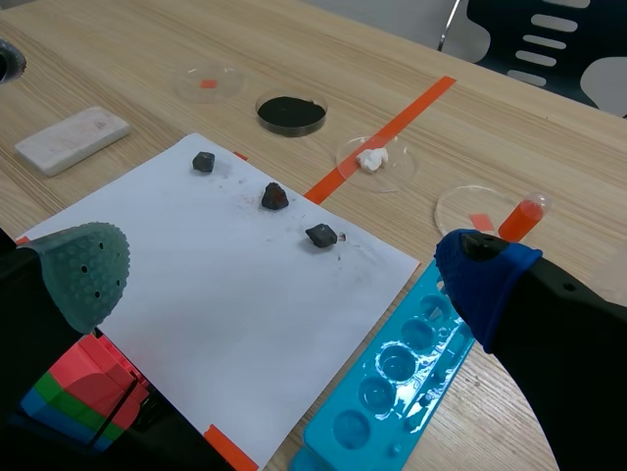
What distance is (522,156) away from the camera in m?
0.454

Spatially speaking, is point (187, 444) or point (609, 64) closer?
point (187, 444)

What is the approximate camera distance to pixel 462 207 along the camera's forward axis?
0.396 m

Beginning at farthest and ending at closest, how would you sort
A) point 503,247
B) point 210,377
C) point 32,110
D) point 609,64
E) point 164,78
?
1. point 609,64
2. point 164,78
3. point 32,110
4. point 210,377
5. point 503,247

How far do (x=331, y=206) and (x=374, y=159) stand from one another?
0.251ft

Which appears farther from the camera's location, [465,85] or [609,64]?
[609,64]

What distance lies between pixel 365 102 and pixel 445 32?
2.316ft

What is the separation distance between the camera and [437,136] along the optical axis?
0.470 m

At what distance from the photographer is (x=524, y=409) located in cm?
27.2

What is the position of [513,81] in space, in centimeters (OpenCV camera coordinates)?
(28.7, -22.4, 56.2)

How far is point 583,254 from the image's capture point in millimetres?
366

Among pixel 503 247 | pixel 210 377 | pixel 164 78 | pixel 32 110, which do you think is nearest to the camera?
pixel 503 247

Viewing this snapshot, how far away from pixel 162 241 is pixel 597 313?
0.344 meters

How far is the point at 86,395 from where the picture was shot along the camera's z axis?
243 mm

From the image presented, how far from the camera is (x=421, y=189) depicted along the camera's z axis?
410 mm

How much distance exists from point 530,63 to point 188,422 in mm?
1227

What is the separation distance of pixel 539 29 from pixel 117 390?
1.202 metres

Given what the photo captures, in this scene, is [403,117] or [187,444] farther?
[403,117]

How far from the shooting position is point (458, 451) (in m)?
0.255

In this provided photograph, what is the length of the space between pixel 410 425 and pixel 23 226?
375 millimetres

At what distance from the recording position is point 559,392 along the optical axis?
0.073 m

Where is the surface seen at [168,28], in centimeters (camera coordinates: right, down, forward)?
(-24.6, -33.1, 61.3)

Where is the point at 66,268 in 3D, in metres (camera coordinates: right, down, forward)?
(-0.058, 0.008, 0.087)
